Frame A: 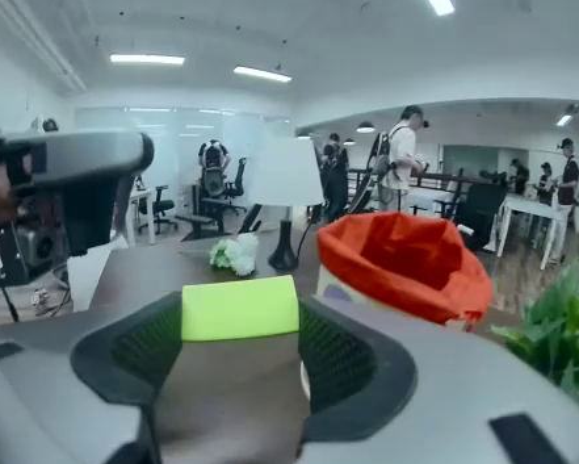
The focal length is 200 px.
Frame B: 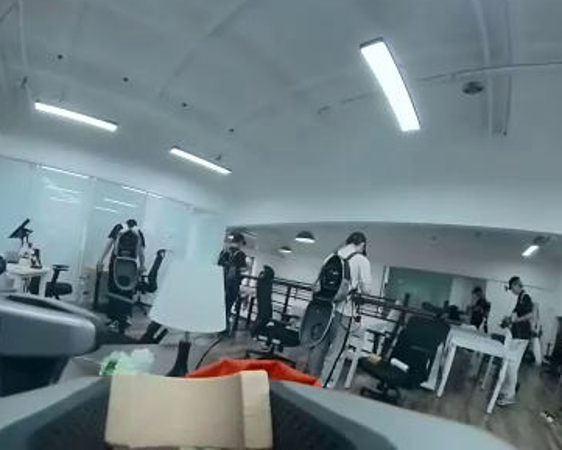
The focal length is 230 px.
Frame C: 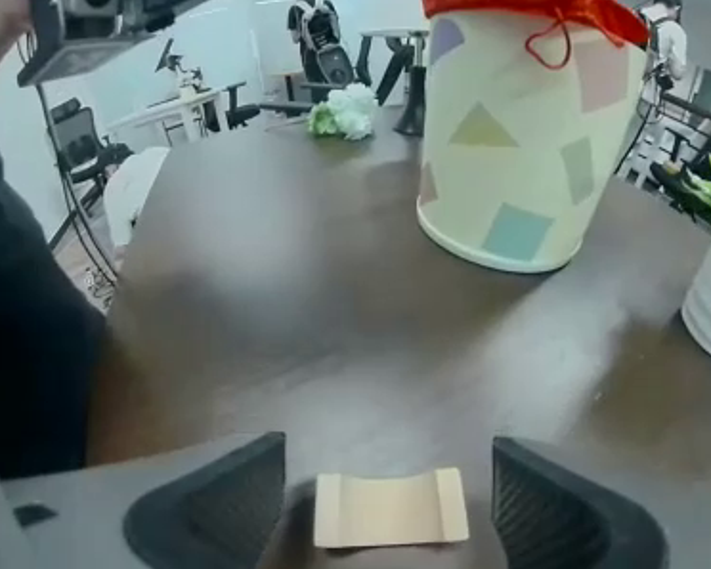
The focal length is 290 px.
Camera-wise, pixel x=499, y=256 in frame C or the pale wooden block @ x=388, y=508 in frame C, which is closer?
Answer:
The pale wooden block @ x=388, y=508 in frame C
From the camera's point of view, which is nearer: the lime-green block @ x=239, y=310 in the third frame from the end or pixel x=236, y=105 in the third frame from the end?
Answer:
The lime-green block @ x=239, y=310 in the third frame from the end
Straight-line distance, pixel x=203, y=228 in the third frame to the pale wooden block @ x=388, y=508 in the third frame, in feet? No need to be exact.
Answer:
1 foot
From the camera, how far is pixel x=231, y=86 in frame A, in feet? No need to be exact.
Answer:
12 feet
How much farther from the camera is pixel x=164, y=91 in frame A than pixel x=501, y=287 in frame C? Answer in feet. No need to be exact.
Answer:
9 feet
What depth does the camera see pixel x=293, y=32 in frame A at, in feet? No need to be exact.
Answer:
9 feet
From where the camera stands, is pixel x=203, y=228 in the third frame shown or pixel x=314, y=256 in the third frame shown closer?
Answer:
Pixel x=314, y=256 in the third frame shown
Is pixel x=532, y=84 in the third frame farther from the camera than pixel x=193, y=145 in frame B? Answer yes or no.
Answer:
No
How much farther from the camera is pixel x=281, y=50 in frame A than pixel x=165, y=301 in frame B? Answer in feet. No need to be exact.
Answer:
9 feet
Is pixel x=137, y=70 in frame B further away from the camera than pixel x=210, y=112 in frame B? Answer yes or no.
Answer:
No
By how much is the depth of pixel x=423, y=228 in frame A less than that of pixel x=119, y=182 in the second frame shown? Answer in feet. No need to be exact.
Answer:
12 feet
